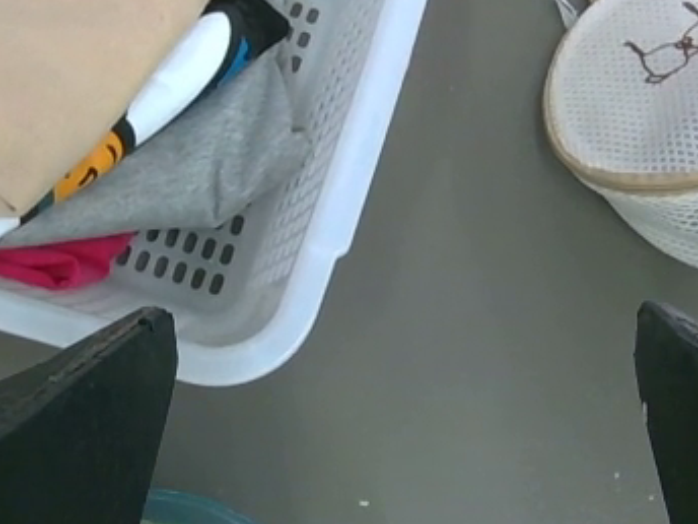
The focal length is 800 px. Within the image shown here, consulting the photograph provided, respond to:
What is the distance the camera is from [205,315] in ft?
1.270

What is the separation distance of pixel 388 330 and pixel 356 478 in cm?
7.4

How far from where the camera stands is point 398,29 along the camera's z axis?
32.9 cm

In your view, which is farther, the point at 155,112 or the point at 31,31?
the point at 155,112

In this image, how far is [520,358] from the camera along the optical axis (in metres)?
0.411

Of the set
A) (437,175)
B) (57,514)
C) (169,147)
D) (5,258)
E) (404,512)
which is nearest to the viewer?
(57,514)

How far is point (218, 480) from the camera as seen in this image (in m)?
0.384

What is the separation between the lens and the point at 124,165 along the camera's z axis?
341 mm

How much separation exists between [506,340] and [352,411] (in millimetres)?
88

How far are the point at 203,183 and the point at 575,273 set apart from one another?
0.202 metres

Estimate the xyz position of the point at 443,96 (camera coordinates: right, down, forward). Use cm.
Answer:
(5.3, -9.3, 43.8)

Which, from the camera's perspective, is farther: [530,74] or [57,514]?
[530,74]

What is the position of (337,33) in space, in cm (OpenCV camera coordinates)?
(-0.6, -12.1, 41.5)

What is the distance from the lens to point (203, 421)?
0.390 metres

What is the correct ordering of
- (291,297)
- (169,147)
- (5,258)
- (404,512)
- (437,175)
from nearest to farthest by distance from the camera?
(291,297)
(5,258)
(169,147)
(404,512)
(437,175)

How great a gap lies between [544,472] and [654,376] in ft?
0.924

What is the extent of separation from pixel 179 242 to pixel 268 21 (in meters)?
0.118

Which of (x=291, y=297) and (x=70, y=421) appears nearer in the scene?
(x=70, y=421)

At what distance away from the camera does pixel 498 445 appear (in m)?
0.400

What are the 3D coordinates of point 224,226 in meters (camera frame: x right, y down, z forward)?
(-0.062, -0.018, 0.405)

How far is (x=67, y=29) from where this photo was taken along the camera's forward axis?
0.316 m

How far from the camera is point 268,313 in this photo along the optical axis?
1.024 ft

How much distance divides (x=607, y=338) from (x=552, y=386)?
0.134ft
